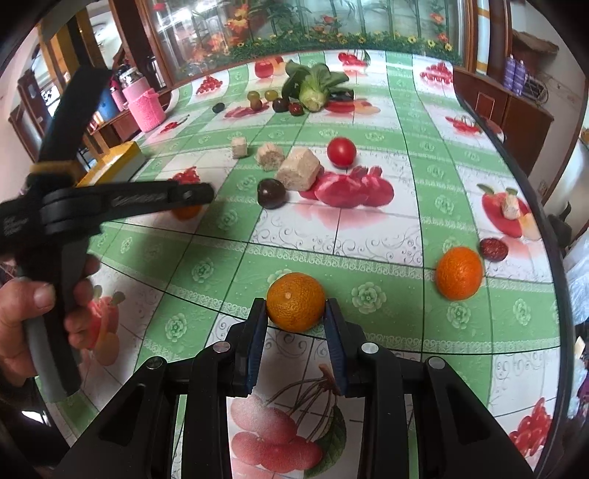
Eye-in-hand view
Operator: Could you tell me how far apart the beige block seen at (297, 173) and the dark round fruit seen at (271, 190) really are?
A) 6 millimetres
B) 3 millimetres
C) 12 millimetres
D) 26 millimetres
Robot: D
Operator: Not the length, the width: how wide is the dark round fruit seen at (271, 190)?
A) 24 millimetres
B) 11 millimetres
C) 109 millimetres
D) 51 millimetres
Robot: A
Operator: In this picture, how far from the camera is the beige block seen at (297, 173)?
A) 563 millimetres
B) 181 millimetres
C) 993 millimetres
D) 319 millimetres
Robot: B
